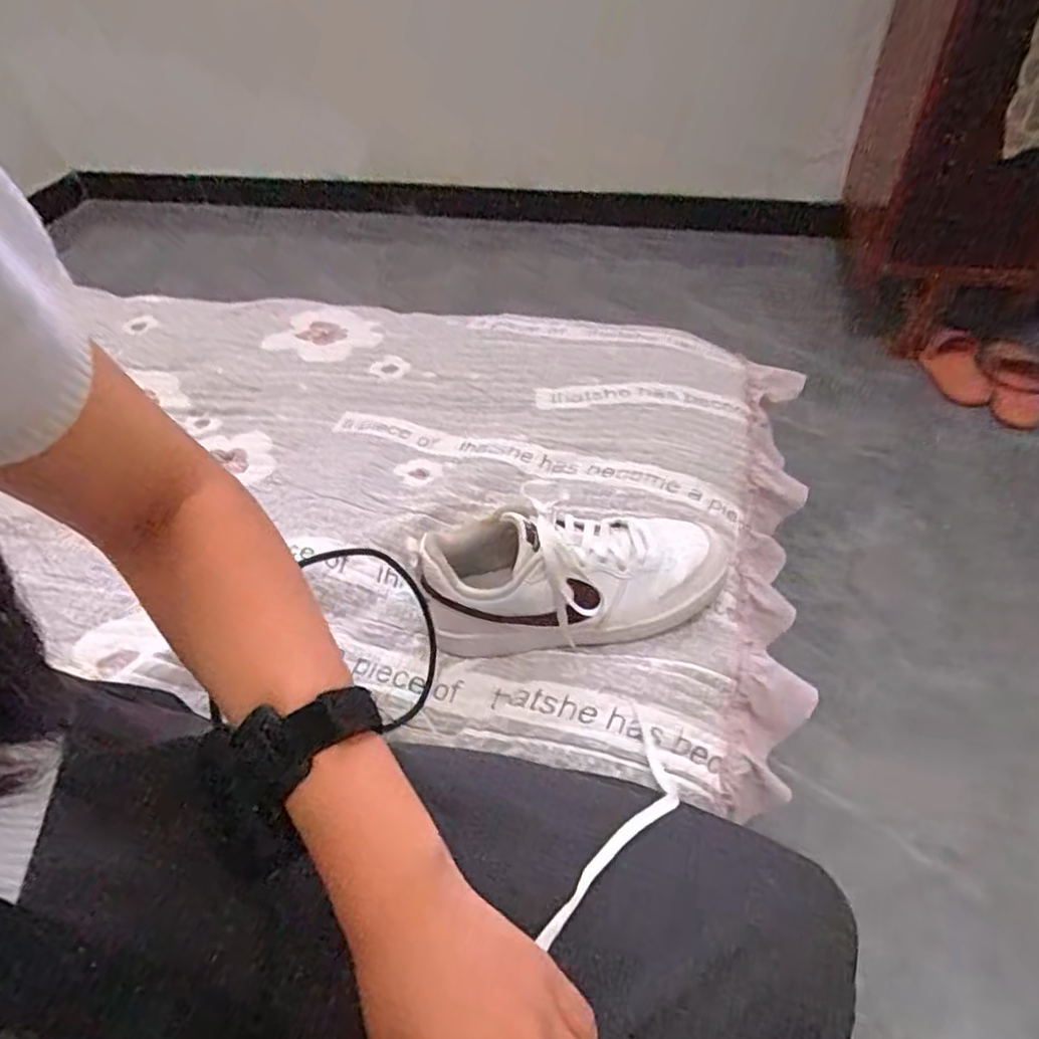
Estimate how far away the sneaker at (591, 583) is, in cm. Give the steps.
Edge pixels: (422, 589), (727, 555)
Actual size across the line of sight ≈ 23.3 cm
Size in the image = sqrt((727 - 422)^2 + (589 - 555)^2) = 307 px
Focal length ≈ 690 px
Distance = focal length * actual size / size in the image = 690 * 23.3 / 307 = 52.4 cm
